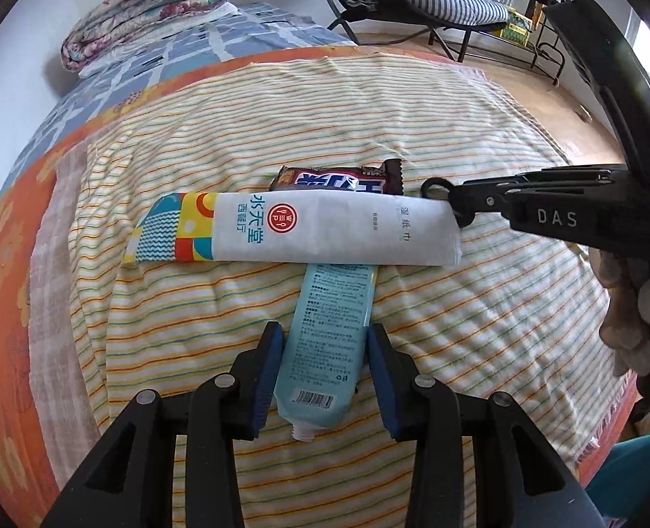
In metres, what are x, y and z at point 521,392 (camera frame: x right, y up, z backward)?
(0.112, -0.073, -0.108)

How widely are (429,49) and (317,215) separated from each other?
1.803 meters

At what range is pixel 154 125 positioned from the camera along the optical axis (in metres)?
0.197

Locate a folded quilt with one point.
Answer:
(139, 18)

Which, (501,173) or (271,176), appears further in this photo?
(501,173)

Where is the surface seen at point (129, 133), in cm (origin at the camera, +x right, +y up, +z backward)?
(-19.6, 13.1, -19.2)

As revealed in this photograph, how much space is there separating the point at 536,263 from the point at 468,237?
6.2 centimetres

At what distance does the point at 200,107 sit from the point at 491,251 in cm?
27.6

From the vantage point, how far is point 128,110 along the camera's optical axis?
9.82 inches

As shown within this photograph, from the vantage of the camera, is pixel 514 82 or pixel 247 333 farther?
pixel 514 82

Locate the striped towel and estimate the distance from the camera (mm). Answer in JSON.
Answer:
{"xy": [408, 118], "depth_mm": 210}

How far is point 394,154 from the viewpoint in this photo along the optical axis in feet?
0.592

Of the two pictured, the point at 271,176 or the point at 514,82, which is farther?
the point at 514,82

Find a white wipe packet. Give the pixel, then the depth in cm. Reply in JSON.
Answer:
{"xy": [304, 225], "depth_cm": 13.1}

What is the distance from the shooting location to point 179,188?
0.160m

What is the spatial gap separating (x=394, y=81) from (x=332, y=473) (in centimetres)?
34.9

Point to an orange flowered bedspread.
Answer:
(0, 258)

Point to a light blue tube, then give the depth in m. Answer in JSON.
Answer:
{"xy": [331, 335], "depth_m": 0.117}

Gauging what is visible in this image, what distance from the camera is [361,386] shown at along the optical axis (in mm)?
114

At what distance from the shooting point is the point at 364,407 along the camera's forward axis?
10.9cm

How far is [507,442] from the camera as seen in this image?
4.5cm

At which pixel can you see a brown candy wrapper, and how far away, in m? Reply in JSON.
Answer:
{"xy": [339, 179], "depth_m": 0.146}

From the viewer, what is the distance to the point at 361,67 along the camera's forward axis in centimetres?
26.1
